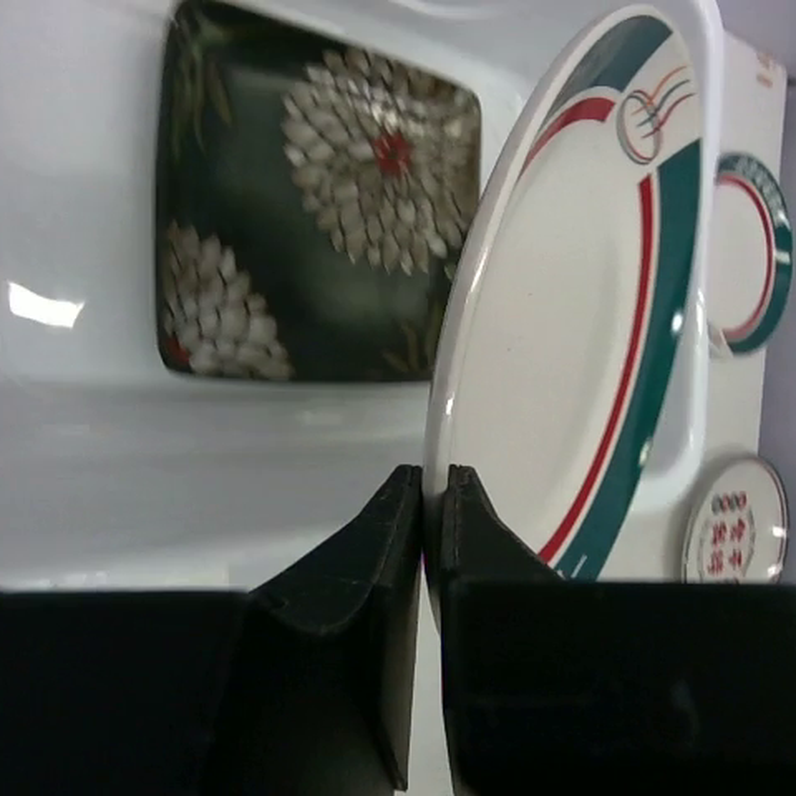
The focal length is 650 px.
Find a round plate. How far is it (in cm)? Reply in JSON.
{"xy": [740, 518], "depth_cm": 70.8}
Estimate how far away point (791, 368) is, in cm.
73.4
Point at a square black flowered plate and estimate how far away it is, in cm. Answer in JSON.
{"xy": [319, 158], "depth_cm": 35.8}
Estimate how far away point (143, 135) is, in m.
0.325
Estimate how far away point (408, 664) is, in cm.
11.4
